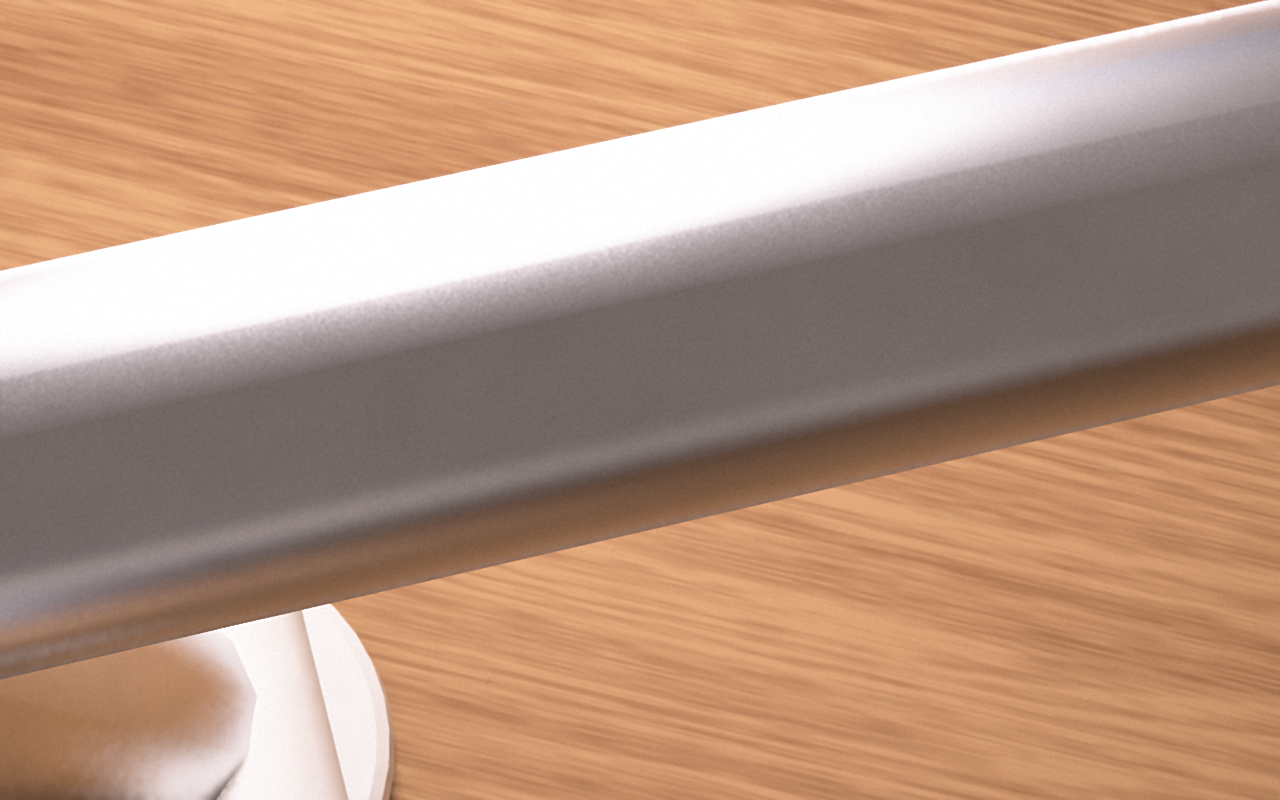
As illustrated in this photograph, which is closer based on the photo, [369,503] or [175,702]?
[369,503]

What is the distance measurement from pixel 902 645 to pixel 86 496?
584 millimetres

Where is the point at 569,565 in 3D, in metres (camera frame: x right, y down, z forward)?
(-0.025, 0.058, 1.178)

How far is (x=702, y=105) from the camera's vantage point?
47.69 inches

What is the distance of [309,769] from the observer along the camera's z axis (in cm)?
104.1

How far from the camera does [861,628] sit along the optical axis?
1173 mm

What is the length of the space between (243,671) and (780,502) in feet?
0.767

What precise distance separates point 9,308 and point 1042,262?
19.8 cm

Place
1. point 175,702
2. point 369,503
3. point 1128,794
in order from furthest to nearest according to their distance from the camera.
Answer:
point 1128,794, point 175,702, point 369,503

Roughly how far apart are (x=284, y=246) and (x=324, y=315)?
19 millimetres

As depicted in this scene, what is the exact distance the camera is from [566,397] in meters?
0.639

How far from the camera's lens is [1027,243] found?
649 millimetres

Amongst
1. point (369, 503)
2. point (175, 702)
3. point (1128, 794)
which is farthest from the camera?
point (1128, 794)

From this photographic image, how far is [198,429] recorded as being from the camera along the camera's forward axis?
0.627m

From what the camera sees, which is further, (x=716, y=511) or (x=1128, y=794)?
(x=1128, y=794)

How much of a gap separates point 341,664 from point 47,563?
0.511 meters

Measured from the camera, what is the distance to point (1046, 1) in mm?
1220

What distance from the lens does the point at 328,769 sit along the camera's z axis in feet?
3.458

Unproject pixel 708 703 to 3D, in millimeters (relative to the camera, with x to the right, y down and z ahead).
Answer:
(24, 106, 1168)

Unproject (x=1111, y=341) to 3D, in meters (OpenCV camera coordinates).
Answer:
(0.093, -0.011, 0.659)

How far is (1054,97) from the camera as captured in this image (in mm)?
663

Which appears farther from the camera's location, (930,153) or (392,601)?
(392,601)

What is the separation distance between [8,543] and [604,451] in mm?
114
